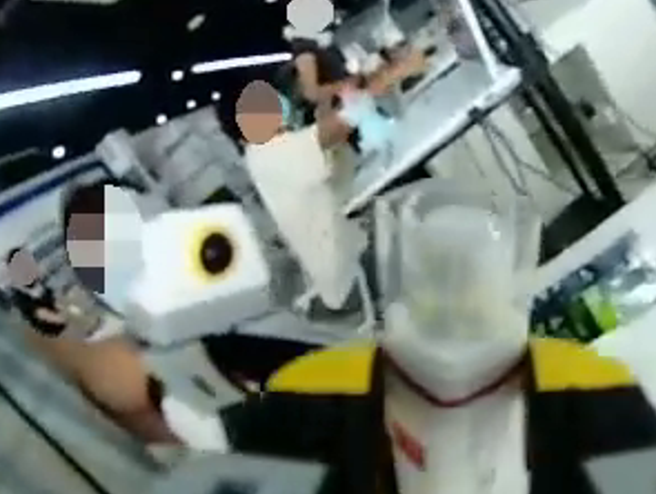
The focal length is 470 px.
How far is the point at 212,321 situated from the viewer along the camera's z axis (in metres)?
0.240

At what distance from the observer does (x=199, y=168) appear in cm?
535.8

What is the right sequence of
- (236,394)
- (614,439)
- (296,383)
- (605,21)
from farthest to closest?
(605,21) > (236,394) > (296,383) > (614,439)

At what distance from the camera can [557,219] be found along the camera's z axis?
1.723 metres

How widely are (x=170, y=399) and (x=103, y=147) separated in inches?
226.98

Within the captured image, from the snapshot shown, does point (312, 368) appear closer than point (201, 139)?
Yes

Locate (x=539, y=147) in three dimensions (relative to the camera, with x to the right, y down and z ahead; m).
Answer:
(0.913, -0.417, 1.841)

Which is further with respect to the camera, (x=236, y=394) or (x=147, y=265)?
(x=147, y=265)

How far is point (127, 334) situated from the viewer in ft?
0.798

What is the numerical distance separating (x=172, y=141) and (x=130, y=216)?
18.102 feet

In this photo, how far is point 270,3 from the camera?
15.572ft

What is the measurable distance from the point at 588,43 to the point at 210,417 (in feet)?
6.123

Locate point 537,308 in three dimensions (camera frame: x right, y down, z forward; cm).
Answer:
(20.2, 6.8, 43.1)

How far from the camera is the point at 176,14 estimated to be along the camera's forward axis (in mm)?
3920

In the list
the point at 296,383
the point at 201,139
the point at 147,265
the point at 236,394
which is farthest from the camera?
the point at 201,139

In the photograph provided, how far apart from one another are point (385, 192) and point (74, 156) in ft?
18.566

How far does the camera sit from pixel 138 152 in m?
5.350

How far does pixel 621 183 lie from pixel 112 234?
6.269 feet

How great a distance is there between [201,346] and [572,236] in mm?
1637

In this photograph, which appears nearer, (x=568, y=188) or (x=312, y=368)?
(x=312, y=368)

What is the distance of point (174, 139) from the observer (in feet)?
17.443

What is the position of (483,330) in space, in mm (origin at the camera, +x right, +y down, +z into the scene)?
(34, 20, 100)

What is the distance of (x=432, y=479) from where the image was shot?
0.130 m
